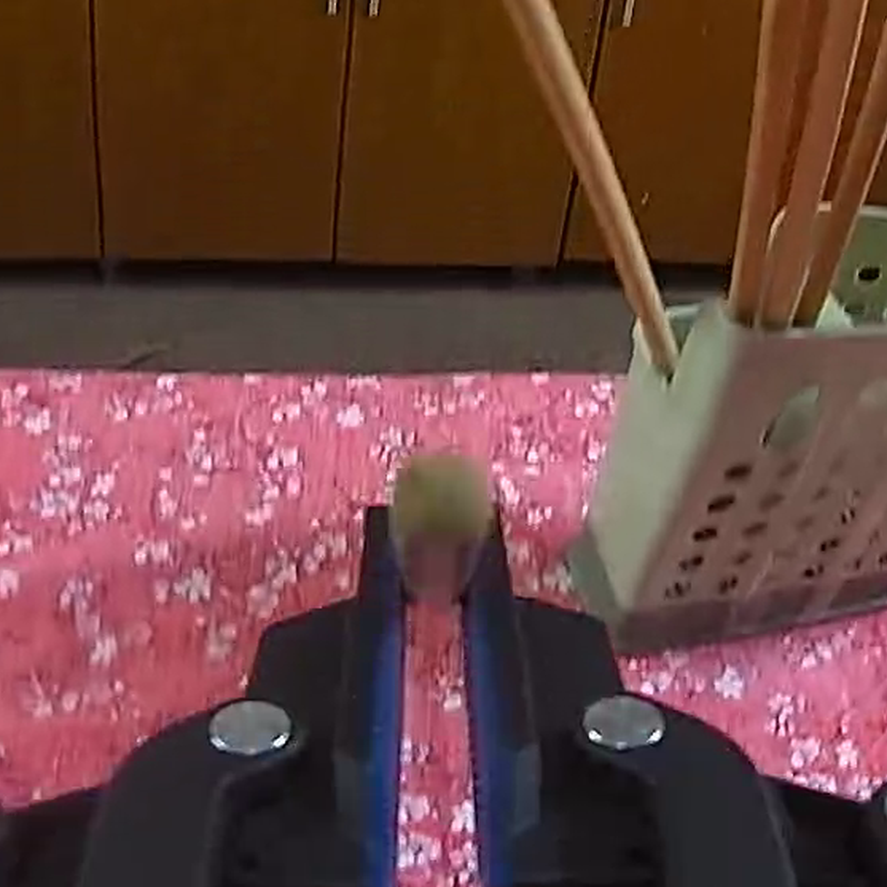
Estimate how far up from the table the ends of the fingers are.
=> 6.6 in
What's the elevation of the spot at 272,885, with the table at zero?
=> 7.7 in
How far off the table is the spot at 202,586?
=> 0.0 in
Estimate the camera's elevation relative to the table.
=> 10.5 in
